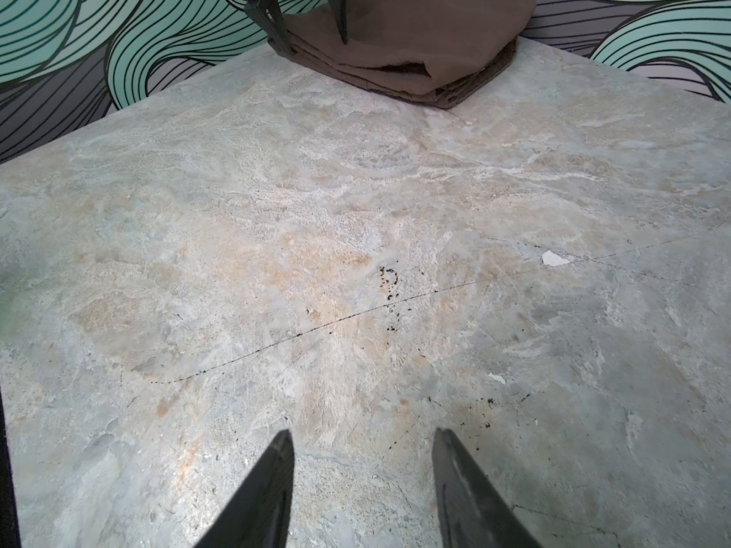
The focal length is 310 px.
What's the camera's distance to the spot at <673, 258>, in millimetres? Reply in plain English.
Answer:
The z-distance from the camera to the spot at <673, 258> is 256 millimetres.
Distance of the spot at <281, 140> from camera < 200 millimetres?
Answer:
No.
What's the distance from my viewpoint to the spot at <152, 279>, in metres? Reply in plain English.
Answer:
The spot at <152, 279> has a depth from the camera of 0.279 metres.
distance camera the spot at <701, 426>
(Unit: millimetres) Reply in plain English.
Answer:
Measured from the camera, the spot at <701, 426> is 194 millimetres away.
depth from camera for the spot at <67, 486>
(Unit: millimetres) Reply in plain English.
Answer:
The range from the camera to the spot at <67, 486> is 198 millimetres.
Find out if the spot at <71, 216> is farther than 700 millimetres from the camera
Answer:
No.
